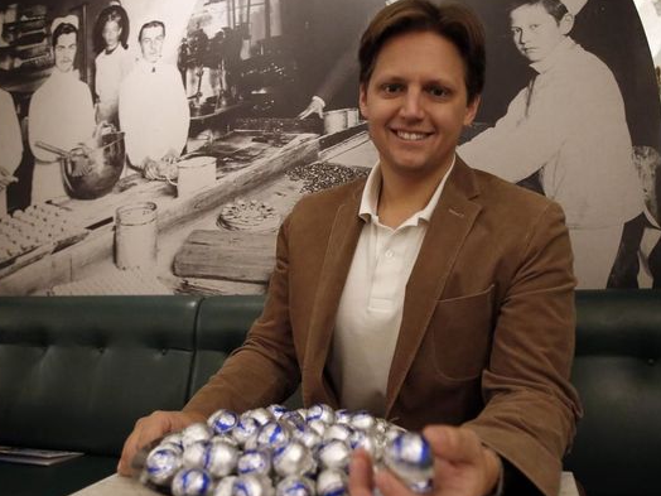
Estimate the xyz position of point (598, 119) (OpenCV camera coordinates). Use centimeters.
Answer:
(83, -40, 171)

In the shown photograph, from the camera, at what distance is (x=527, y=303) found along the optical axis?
91cm

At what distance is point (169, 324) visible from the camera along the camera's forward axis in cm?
193

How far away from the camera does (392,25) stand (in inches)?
42.3

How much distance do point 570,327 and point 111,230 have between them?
74.2 inches

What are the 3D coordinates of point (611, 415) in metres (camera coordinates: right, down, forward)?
(0.74, 0.44, 1.44)

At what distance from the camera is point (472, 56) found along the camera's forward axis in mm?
1101

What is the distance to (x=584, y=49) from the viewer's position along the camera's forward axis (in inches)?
67.8

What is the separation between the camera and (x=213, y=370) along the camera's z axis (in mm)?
1847

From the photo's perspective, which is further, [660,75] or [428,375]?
[660,75]

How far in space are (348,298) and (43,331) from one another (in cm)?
154

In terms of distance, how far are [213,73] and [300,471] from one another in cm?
183

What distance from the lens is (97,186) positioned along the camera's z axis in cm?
229

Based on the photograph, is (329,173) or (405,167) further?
(329,173)

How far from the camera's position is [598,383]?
148 centimetres

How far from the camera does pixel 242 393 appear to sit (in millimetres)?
1028

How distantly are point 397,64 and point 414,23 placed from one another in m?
0.09

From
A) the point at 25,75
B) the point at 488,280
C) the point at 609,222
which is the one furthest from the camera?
the point at 25,75

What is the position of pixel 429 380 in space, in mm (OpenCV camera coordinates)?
(184, 246, 1011)

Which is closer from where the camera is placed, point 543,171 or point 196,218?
point 543,171

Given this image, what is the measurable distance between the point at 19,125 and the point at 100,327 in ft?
3.57

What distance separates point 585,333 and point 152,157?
1.70 metres

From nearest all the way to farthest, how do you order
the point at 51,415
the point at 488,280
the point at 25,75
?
the point at 488,280 < the point at 51,415 < the point at 25,75
